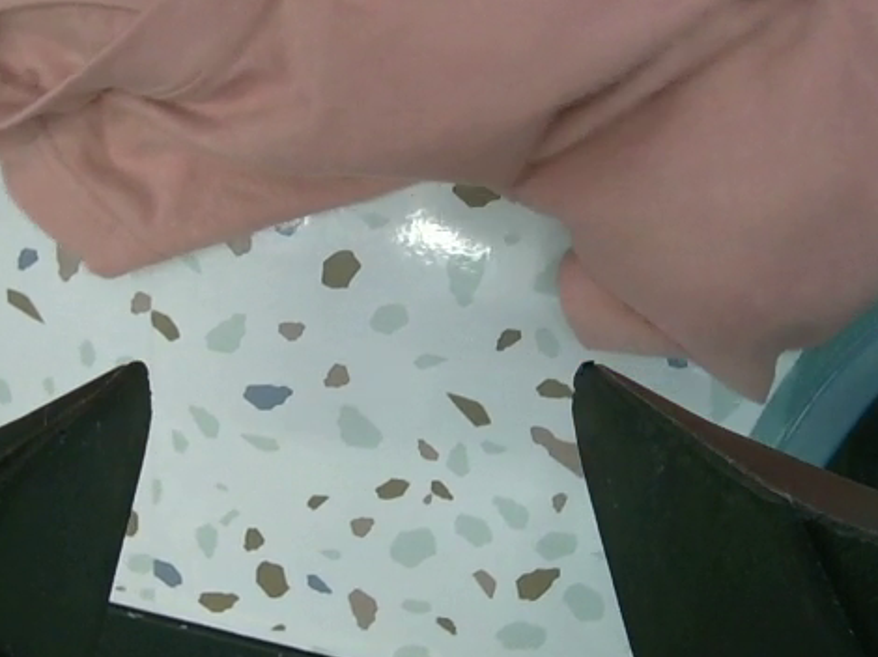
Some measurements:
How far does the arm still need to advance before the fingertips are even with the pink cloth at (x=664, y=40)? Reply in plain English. The approach-axis offset between the TCP and the pink cloth at (x=664, y=40) is 10.1 centimetres.
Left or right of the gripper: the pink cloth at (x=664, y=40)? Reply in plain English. Relative to my fingers, the pink cloth at (x=664, y=40) is on my right.
